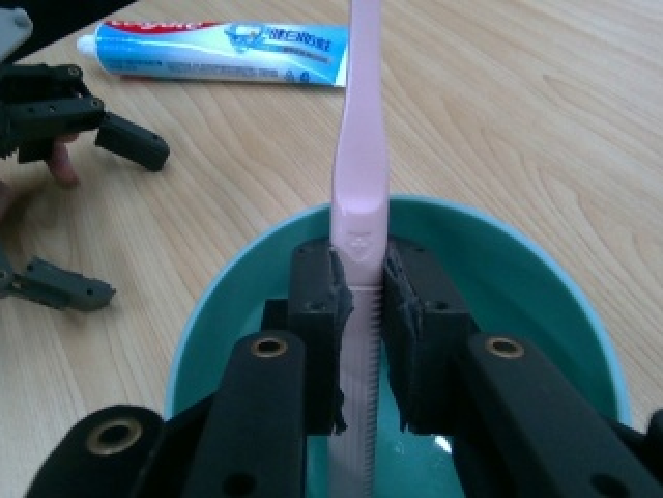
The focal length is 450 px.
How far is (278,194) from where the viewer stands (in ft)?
0.82

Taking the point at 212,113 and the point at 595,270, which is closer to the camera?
the point at 595,270

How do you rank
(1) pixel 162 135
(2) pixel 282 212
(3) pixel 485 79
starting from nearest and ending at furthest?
(2) pixel 282 212 < (3) pixel 485 79 < (1) pixel 162 135

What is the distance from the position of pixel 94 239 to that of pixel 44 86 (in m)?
0.09

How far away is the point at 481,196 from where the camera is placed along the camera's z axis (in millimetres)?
226

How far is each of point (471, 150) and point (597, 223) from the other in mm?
71

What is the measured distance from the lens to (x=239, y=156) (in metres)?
0.27

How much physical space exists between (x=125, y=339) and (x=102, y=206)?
96 mm

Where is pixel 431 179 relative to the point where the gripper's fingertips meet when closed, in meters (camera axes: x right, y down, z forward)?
(0.047, -0.045, 0.124)

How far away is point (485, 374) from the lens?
6.7 cm

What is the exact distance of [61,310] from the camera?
20.9cm

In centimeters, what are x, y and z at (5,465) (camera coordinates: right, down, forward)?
(-14.4, 9.6, 19.2)

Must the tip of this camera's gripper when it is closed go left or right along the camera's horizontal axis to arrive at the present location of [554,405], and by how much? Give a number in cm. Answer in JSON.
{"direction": "right", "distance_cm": 2.4}

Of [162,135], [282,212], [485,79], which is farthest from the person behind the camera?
[162,135]

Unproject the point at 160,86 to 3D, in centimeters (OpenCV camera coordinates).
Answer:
(-12.6, -12.0, 32.6)

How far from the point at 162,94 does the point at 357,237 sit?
0.923 feet

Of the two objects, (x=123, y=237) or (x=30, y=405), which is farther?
(x=123, y=237)

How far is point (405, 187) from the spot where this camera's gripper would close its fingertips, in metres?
0.14

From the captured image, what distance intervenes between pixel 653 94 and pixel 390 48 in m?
0.15

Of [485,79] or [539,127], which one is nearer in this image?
[539,127]

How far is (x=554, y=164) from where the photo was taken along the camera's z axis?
0.753 ft

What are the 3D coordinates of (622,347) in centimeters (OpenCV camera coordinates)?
(11.4, 3.8, 17.8)

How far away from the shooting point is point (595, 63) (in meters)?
0.26

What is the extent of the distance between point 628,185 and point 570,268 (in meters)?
0.06

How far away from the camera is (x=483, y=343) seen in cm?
7.4

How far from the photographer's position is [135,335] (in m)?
0.22

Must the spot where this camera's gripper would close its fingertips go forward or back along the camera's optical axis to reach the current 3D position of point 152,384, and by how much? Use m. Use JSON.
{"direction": "forward", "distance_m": 0.089}
